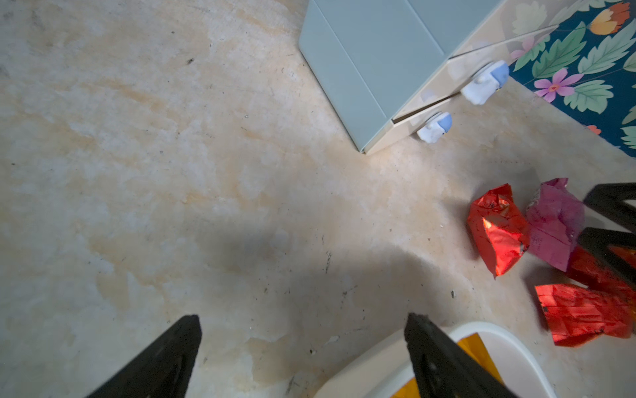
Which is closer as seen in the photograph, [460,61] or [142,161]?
[460,61]

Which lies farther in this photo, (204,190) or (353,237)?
(353,237)

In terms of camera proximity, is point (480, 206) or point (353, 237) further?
point (480, 206)

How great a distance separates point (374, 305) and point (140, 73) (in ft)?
0.884

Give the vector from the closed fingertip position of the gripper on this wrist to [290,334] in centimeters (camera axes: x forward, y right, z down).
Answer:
(6.6, -1.4, 4.1)

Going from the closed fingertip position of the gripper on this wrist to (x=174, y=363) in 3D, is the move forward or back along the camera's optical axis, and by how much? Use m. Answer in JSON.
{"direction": "back", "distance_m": 0.017}

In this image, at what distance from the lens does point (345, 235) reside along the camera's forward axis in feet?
0.642

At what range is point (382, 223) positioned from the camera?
0.209 meters

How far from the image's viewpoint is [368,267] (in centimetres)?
19.3

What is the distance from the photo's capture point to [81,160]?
15.8 centimetres

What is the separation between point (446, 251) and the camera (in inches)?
8.65

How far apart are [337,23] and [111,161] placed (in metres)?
0.201

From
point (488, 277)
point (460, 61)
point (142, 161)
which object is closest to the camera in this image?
point (460, 61)

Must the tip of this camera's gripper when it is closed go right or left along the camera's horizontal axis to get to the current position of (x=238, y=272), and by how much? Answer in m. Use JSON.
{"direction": "left", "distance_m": 0.053}

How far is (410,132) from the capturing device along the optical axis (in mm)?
230

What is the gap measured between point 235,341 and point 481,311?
0.729 feet

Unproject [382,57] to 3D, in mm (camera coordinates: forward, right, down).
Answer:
(159, 52, -95)

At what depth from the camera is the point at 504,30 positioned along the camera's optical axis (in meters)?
0.132

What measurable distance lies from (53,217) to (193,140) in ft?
0.325

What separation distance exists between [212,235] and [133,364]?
0.105m

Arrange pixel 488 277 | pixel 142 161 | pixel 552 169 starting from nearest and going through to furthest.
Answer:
1. pixel 142 161
2. pixel 488 277
3. pixel 552 169

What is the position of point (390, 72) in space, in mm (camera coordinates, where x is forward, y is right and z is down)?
(158, 57, -84)

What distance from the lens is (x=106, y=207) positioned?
15.4cm

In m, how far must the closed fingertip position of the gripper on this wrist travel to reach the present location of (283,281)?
0.078

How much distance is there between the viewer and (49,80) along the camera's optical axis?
169mm

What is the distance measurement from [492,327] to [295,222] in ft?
0.466

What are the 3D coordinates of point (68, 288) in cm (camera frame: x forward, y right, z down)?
(13.6, -14.8, 5.1)
